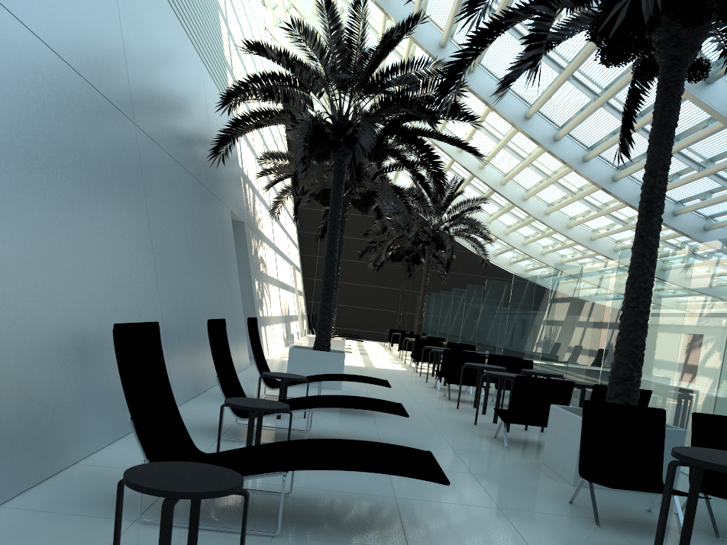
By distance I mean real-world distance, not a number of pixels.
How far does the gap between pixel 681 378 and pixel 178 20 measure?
30.4ft

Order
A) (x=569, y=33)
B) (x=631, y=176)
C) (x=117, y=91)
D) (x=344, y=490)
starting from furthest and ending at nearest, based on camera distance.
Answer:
(x=631, y=176) → (x=569, y=33) → (x=117, y=91) → (x=344, y=490)

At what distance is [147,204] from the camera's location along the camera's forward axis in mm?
8020

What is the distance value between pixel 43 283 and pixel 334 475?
8.74ft

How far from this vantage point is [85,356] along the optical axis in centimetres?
542

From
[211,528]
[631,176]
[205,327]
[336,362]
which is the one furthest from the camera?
[631,176]

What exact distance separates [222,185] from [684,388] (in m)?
9.40

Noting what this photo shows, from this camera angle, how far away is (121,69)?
7.80 m

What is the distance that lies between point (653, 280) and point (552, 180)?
15.2 m

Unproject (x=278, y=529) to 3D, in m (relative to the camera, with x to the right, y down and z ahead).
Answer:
(-0.50, 1.50, 3.73)

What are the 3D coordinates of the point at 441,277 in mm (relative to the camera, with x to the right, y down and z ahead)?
(3842, 280, 33561)

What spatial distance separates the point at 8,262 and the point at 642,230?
5.56 meters

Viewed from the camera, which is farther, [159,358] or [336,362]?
[336,362]

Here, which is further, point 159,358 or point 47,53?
point 47,53

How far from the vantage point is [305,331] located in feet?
112

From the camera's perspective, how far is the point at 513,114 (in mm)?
18622

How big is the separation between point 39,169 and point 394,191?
520 inches

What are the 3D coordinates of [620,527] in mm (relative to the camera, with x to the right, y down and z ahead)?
(1942, 1903, 4762)

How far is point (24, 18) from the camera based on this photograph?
17.8 ft

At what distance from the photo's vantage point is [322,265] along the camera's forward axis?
3703 cm

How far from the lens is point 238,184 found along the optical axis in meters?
16.1

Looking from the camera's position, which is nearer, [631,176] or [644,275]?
[644,275]

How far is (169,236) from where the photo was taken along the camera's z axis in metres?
8.80
